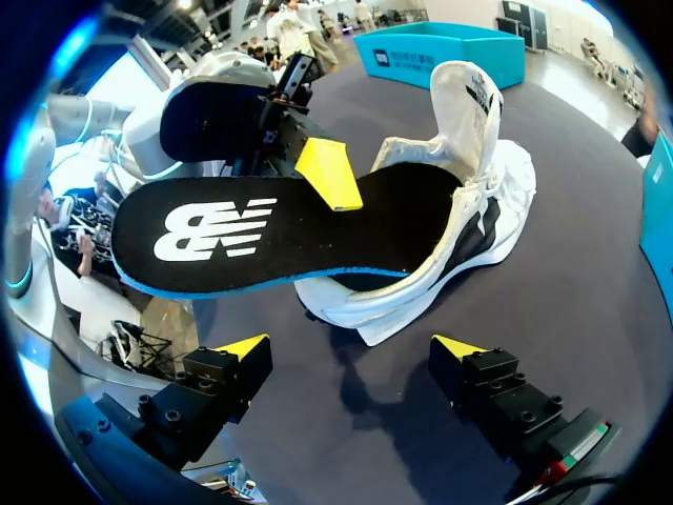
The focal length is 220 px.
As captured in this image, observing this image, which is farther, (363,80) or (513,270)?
(363,80)

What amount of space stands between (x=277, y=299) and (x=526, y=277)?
28.7 cm

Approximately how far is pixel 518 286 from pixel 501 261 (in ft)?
0.109

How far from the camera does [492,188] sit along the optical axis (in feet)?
0.445

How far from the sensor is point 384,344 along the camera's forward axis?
0.654 ft

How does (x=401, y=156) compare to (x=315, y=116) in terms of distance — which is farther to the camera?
(x=315, y=116)

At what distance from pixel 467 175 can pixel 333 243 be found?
0.126m

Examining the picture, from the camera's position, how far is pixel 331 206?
10.0 centimetres

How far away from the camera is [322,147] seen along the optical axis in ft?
0.328

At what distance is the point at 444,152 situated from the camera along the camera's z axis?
149mm

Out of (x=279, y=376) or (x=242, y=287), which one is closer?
(x=242, y=287)

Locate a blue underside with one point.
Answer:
[237, 291]

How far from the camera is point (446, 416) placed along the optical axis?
150 millimetres

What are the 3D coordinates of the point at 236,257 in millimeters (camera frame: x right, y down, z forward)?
(-43, -1, 74)

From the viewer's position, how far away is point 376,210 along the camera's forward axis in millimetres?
118

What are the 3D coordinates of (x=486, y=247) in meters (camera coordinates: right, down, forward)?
(0.118, -0.009, 0.167)

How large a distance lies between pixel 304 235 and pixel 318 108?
0.534m

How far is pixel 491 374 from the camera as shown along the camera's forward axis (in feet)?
0.206
